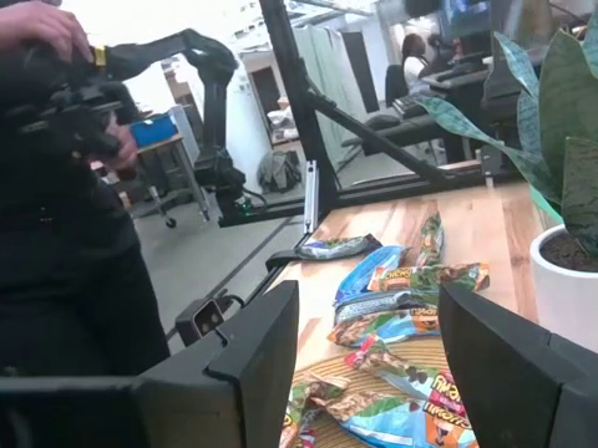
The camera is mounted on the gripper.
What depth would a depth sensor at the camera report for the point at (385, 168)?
Close to 32.8 in.
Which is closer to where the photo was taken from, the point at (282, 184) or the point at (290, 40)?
That would be the point at (290, 40).
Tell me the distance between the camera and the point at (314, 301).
Its depth is about 19.6 in.
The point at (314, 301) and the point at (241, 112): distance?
Roughly 176.6 in.
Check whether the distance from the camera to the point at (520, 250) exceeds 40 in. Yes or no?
no
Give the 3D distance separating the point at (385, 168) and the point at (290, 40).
Around 12.1 in.
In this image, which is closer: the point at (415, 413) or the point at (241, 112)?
The point at (415, 413) is the nearer one.
